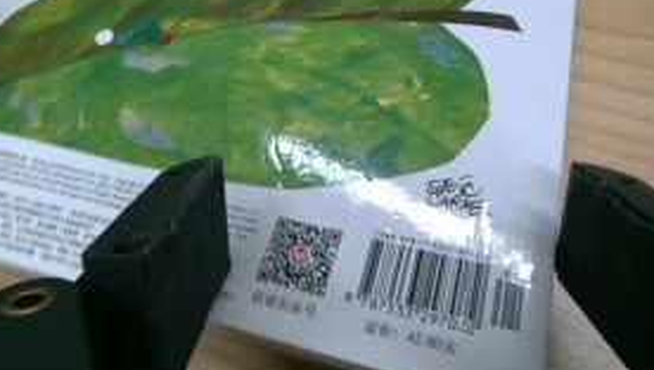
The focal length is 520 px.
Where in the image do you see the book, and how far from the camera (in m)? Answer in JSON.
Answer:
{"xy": [252, 96], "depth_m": 0.118}

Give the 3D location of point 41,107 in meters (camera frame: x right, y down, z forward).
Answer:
(-0.066, -0.018, 0.122)

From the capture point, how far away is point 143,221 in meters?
0.071

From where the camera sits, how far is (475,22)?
0.422 ft

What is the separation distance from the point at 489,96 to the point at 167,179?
0.070m

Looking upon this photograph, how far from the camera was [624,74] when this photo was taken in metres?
0.140

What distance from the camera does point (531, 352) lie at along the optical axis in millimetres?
84

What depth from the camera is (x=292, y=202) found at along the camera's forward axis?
100 mm

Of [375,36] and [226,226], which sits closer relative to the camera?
[226,226]

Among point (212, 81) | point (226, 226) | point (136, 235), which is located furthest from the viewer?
point (212, 81)

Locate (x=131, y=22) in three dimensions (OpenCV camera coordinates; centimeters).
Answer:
(-5.2, -4.4, 14.0)

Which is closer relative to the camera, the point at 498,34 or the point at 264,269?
the point at 264,269

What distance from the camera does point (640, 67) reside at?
0.141 m

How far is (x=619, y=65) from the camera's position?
0.142 meters

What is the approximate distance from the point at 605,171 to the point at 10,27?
6.02 inches

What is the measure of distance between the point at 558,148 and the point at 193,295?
2.95 inches

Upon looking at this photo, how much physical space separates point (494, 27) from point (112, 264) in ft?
0.347

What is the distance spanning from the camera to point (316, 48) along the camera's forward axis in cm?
12.6
